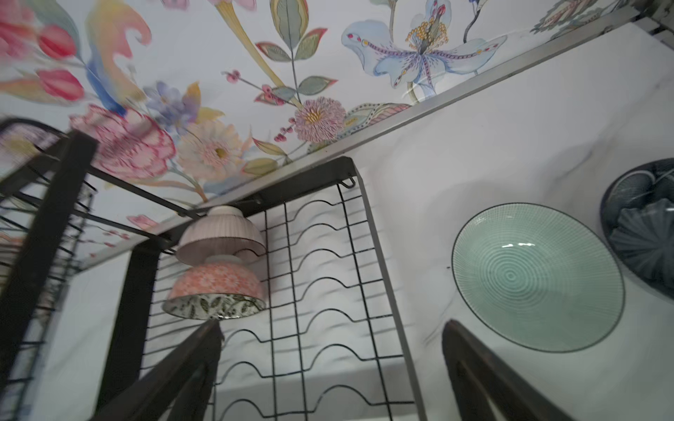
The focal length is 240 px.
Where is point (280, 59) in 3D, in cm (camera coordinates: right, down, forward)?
(-6.2, -17.4, 31.1)

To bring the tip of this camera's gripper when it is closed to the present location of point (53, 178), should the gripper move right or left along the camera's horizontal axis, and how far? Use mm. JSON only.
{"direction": "left", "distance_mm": 197}

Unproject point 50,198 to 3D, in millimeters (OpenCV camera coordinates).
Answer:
(-193, -1, 164)

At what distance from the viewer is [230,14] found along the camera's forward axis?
0.261 metres

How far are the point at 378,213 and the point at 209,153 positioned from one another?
0.994ft

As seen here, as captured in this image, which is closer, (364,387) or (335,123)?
(364,387)

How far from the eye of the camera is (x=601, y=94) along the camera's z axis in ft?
0.910

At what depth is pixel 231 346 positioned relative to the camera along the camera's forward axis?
1.082 ft

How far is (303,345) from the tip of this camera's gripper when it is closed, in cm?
23.3

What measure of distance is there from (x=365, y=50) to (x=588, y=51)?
0.283 m

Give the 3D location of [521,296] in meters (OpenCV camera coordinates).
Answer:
(0.186, 0.087, 0.226)

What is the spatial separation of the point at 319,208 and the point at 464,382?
0.965 feet

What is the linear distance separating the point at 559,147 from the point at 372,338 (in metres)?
0.300

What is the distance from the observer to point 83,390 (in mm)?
419

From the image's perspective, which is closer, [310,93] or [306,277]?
[306,277]

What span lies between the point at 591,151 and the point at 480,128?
0.111 meters

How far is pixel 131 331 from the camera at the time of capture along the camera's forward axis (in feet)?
1.229

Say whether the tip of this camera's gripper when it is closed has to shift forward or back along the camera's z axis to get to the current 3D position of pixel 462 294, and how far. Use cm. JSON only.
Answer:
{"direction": "forward", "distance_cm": 11.4}

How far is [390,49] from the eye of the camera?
328 millimetres

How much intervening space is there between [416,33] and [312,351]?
1.339 feet

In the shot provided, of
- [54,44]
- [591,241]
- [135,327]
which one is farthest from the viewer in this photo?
[135,327]

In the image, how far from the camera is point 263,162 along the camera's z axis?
0.451 meters

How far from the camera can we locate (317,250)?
0.332 meters

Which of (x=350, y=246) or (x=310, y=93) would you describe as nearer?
(x=350, y=246)

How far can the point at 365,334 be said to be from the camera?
10.81 inches

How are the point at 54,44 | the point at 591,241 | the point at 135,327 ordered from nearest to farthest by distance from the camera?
1. the point at 591,241
2. the point at 54,44
3. the point at 135,327

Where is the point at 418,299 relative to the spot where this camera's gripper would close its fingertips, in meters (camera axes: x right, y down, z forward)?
(0.105, 0.056, 0.176)
